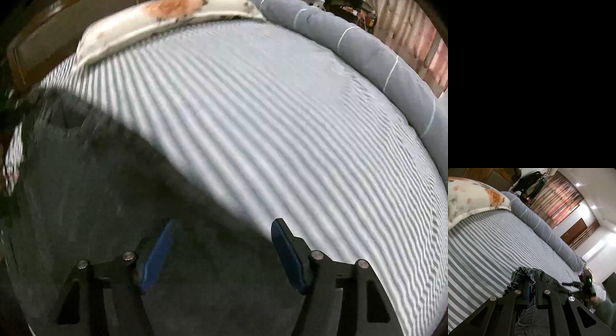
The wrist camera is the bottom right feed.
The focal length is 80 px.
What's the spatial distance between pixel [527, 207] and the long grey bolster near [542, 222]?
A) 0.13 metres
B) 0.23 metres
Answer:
B)
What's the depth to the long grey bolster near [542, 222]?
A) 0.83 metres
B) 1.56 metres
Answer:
A)
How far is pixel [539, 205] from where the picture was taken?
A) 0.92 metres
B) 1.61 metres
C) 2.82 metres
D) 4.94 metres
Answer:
C)
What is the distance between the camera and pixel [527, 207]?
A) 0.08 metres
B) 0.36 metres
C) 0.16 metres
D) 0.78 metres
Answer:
D)
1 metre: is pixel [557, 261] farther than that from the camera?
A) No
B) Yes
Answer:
A)
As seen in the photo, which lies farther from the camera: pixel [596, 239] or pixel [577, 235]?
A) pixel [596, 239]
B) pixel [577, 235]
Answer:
B)
